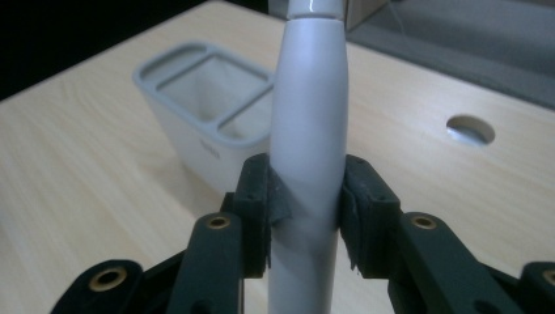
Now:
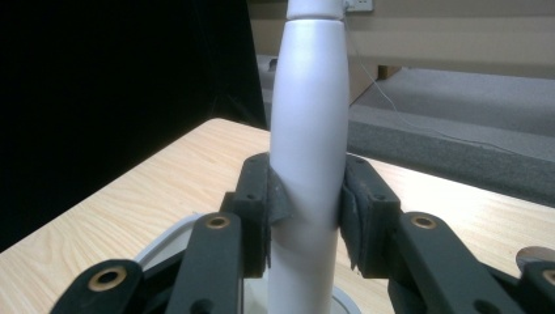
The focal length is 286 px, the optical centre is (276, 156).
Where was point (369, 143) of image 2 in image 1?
hidden
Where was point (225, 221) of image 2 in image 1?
on the gripper
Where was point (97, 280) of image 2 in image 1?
on the gripper
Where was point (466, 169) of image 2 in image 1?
hidden
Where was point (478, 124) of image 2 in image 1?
[483, 57]
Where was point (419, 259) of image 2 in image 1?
on the gripper
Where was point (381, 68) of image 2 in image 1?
out of view
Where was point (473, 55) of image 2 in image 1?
out of view
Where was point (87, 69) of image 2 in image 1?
out of view
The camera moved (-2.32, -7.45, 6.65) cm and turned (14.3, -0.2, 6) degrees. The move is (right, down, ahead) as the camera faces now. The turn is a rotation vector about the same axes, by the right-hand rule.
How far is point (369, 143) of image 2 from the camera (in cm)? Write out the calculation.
Match in image 1: hidden, so can't triangulate
Estimated depth ≈ 142.6 cm
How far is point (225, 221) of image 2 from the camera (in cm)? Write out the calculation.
Match in image 1: it moves with the camera, so can't triangulate
Estimated depth ≈ 6.9 cm
